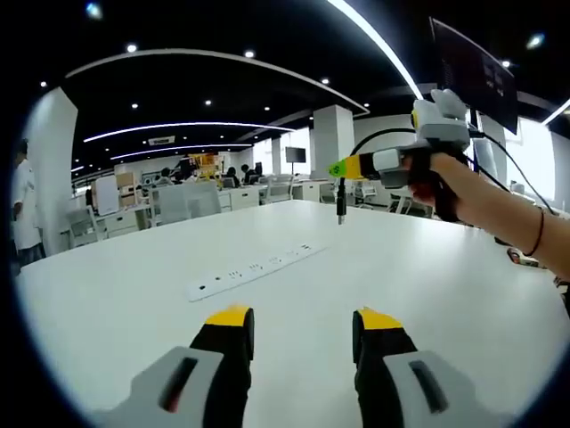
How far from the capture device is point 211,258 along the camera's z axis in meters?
0.36

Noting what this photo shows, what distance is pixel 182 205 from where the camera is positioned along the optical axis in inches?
43.60

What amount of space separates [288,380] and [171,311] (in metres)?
0.18

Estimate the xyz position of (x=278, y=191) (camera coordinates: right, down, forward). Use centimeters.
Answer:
(-30.1, -41.2, 266.6)

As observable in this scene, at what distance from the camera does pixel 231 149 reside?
5643mm

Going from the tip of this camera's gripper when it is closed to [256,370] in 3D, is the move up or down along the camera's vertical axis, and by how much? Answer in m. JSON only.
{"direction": "down", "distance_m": 0.084}

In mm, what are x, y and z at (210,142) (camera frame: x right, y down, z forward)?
(-2875, -2518, 5227)

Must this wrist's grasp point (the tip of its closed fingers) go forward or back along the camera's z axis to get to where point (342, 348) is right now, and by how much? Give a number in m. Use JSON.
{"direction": "forward", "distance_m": 0.026}

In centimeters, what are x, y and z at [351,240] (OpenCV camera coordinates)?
(12.5, 4.9, 43.8)

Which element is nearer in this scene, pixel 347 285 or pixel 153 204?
pixel 347 285

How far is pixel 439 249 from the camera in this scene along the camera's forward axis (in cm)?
33.8

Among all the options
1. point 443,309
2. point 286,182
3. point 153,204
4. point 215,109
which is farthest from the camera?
point 215,109

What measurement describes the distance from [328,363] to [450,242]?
0.43m

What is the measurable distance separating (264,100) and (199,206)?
3653mm

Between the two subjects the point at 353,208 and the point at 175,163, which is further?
the point at 175,163

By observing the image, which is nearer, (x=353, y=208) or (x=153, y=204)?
(x=353, y=208)

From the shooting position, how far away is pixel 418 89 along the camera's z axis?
2.12 meters

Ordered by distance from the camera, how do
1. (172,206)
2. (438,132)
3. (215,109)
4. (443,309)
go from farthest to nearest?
(215,109) > (172,206) > (443,309) > (438,132)

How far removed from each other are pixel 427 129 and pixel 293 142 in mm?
6030

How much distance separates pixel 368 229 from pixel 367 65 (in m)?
3.25

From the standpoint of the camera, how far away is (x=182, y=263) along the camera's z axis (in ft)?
1.09

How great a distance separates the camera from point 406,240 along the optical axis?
41.4cm

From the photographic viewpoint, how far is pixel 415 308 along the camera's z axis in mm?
185

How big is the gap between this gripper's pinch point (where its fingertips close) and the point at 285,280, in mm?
166

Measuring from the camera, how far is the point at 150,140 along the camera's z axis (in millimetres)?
3856

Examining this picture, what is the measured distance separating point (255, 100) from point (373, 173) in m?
4.50

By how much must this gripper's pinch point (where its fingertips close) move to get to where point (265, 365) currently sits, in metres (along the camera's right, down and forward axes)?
(-0.028, 0.082, 0.008)
